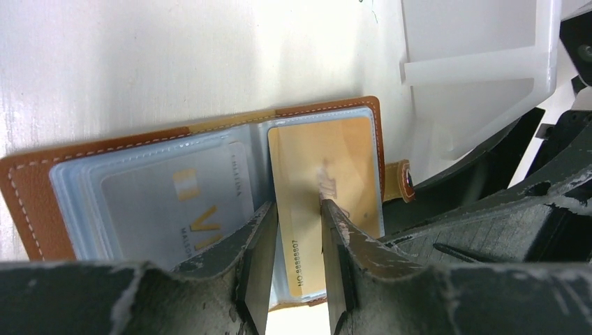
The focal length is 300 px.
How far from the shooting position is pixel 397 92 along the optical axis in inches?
7.24

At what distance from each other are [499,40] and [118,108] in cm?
17.0

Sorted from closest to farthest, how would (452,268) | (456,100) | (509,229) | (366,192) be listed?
(452,268) < (509,229) < (366,192) < (456,100)

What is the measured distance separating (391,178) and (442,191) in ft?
0.103

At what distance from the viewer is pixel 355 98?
15.3cm

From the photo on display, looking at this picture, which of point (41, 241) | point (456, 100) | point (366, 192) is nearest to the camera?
point (41, 241)

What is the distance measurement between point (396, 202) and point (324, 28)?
0.339 ft

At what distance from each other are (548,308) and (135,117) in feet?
0.388

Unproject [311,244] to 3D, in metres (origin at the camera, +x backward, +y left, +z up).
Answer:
(-0.145, -0.005, -0.037)

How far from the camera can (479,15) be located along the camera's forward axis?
0.491ft

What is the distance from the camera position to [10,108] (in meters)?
0.088

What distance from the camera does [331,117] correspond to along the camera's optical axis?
138mm

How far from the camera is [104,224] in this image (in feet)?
0.339

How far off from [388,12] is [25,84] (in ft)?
0.544

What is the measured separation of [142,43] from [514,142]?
0.182m

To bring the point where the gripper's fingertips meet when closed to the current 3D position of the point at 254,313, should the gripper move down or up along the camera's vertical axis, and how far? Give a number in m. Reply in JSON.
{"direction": "down", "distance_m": 0.019}

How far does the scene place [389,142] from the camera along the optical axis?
187 millimetres

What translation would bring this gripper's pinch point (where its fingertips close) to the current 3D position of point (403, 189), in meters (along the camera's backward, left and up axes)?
(-0.017, -0.058, 0.007)

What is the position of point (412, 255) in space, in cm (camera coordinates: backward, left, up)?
(-13.6, -5.1, -4.0)

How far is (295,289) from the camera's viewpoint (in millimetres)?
145

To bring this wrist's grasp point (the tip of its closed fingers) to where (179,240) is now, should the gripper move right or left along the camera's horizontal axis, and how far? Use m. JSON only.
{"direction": "left", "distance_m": 0.045}

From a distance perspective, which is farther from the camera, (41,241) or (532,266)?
(41,241)

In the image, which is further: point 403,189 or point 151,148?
point 403,189

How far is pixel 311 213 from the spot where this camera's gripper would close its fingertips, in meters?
0.010

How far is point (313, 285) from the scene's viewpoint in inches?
5.82

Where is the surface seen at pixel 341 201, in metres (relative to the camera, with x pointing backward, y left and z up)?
(-0.148, -0.020, -0.016)

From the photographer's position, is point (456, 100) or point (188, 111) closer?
point (188, 111)
